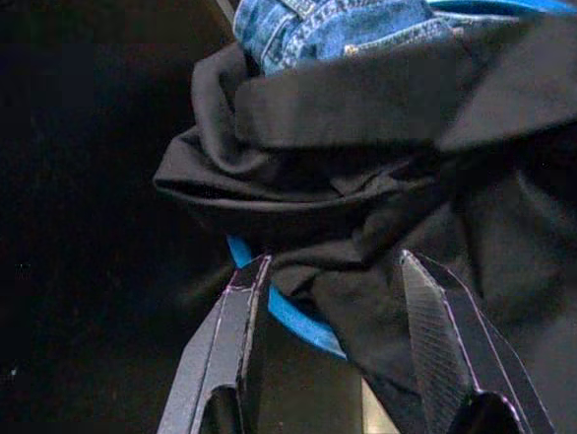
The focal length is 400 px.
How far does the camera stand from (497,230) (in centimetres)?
20.2

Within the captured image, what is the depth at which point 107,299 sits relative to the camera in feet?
0.73

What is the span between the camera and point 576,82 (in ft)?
0.51

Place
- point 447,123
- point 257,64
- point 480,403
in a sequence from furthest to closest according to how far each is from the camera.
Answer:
point 257,64 → point 447,123 → point 480,403

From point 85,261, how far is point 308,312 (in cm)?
15.3

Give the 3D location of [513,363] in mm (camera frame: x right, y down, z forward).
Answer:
(40, 26, 72)

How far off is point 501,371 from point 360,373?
0.16 m

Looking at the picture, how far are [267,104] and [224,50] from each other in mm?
127

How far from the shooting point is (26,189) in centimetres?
18.9

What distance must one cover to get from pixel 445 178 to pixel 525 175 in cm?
3.6

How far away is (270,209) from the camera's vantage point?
23.3 cm

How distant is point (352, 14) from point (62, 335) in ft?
0.88

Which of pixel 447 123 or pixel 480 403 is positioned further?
pixel 447 123

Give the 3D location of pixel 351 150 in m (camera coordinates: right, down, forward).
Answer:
(0.033, -0.035, 0.211)

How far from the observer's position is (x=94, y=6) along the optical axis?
255 millimetres

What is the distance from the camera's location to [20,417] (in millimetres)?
169

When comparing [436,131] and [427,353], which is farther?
[436,131]

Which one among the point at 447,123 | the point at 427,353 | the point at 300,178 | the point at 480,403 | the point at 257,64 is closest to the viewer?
the point at 480,403

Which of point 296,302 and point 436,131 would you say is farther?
point 296,302

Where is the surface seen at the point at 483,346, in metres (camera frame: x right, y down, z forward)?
(0.036, 0.024, 0.074)

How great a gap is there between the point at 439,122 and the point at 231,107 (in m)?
0.15

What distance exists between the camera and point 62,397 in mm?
188

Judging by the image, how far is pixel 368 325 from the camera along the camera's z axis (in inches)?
9.37
